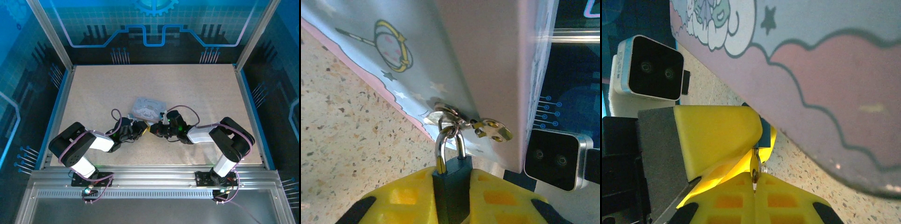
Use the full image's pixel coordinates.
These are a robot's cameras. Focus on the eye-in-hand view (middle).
(1) I want to point straight at the brass hasp at x=492, y=131. In my camera view, up or down?
Solution: up
(2) need to line the fingers up with the brass hasp at x=492, y=131, which way, left or right?
Solution: right
(3) How far are the fingers' ends from the padlock at x=449, y=189? In mm, please. Leave out the unit.
Solution: 15
